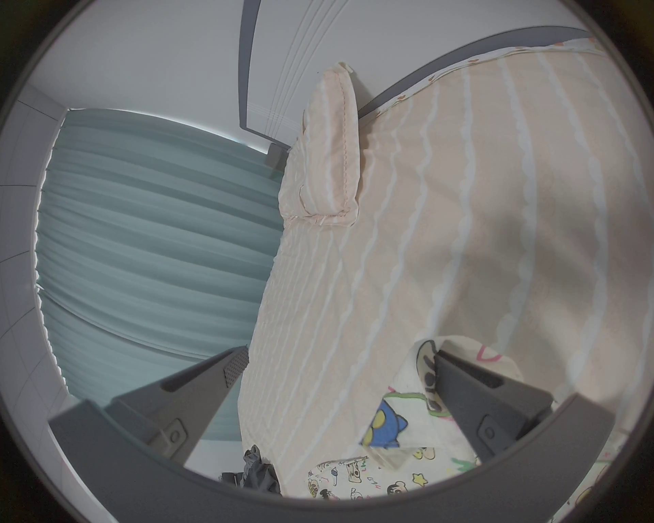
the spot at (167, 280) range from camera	101.9 centimeters
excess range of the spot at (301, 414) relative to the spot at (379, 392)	14.2 centimeters
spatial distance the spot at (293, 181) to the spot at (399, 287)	62.2 centimeters
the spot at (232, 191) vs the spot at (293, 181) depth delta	46.8 centimeters
